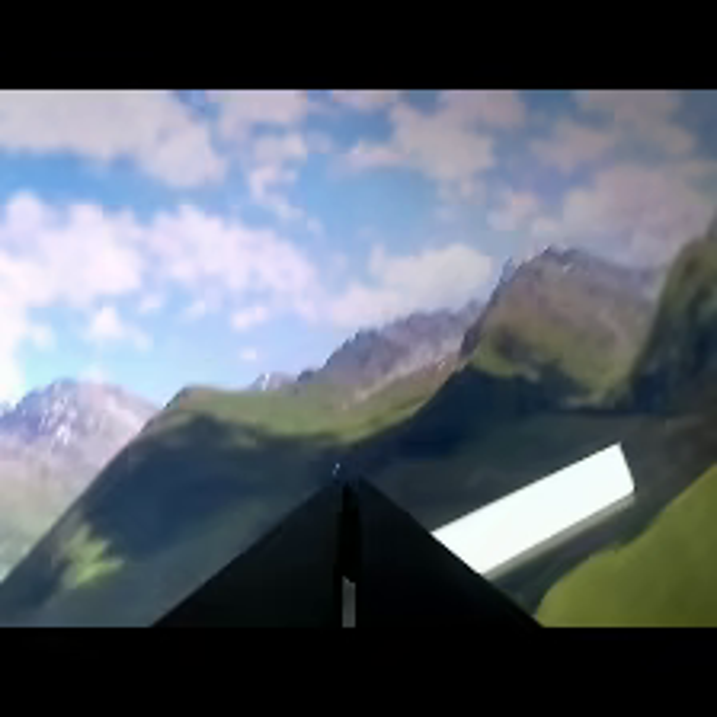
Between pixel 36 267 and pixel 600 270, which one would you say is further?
pixel 600 270

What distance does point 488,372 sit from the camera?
660 millimetres

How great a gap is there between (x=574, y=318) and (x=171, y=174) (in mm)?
403

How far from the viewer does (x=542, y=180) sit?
0.74 m

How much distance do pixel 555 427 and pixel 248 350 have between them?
29.1 cm

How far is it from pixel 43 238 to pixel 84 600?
0.765ft

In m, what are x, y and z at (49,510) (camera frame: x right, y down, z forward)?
(-0.176, 0.086, 0.474)

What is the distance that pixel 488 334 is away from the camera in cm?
67.1

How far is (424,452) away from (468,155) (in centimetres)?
28.2

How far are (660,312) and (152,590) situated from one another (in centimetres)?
57.4

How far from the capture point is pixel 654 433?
0.73m

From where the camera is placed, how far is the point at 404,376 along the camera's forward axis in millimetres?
620

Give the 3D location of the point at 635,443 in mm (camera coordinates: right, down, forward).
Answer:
(282, 68, 720)

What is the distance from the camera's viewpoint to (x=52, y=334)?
0.50 m

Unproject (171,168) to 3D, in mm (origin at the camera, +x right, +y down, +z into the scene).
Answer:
(-111, -138, 524)

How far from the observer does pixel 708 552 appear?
72.4 cm

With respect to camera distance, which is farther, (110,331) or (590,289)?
(590,289)

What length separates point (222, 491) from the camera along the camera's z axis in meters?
0.53

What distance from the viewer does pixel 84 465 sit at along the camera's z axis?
0.49 meters

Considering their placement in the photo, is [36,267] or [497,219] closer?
[36,267]

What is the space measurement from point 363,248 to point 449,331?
0.341ft
